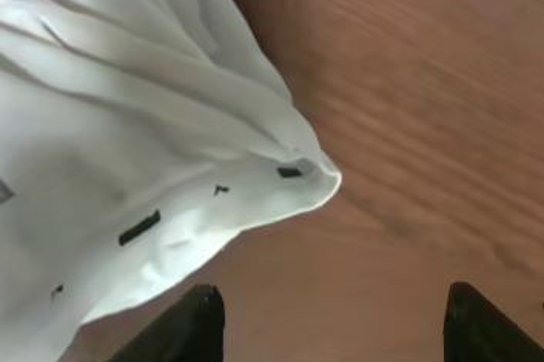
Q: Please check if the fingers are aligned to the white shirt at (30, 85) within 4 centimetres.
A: no
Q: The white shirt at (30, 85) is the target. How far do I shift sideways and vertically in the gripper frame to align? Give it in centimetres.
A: left: 6.9 centimetres, up: 3.0 centimetres
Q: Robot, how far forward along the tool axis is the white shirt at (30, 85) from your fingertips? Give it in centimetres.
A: about 3.9 centimetres
